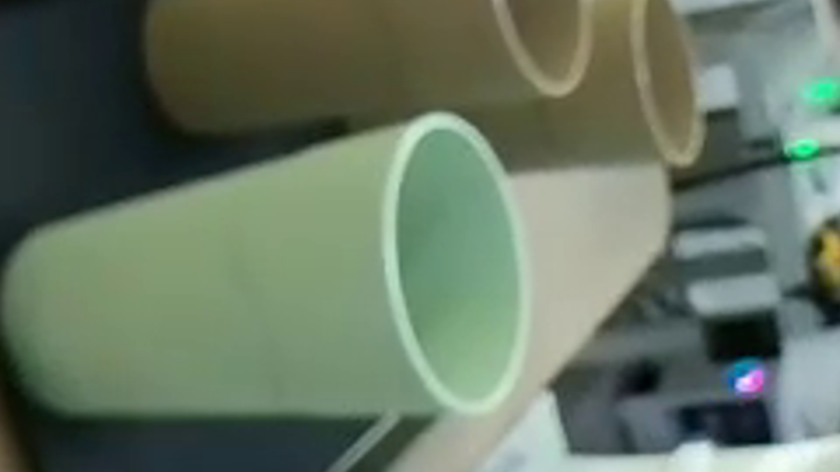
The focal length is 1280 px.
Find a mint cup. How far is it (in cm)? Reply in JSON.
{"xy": [341, 277], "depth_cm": 33.0}
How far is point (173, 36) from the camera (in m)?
0.466
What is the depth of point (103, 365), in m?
0.382
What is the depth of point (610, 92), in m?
0.533
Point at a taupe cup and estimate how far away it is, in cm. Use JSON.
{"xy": [393, 12], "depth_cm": 42.2}
